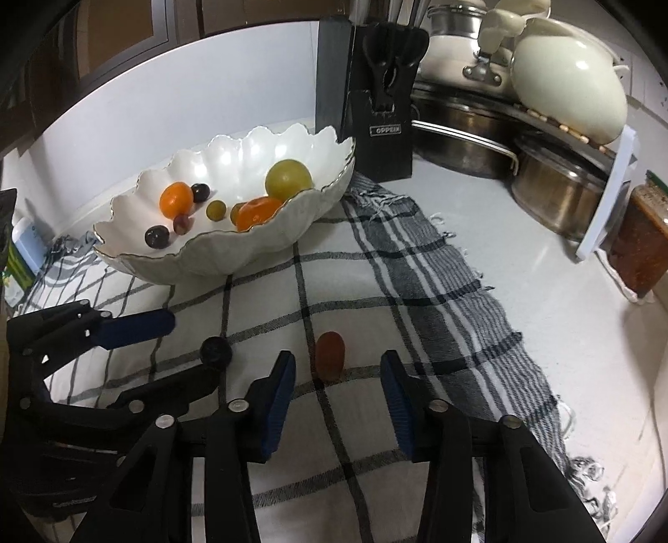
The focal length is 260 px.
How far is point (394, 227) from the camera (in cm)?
23.3
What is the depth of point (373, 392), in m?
0.135
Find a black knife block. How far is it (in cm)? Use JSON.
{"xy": [383, 152], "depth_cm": 27.6}
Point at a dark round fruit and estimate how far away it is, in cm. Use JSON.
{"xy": [215, 353], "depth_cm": 14.3}
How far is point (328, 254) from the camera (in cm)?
21.3
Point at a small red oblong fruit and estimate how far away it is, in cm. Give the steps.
Location: (330, 355)
Edges: (330, 331), (330, 383)
Size in the image = 383 − 331 = 52 px
Actual size ≈ 3.0 cm
Depth = focal length × actual size ÷ size in the image = 260 × 3.0 ÷ 52 = 15.0 cm
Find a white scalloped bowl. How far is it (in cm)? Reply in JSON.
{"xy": [292, 138], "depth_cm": 29.5}
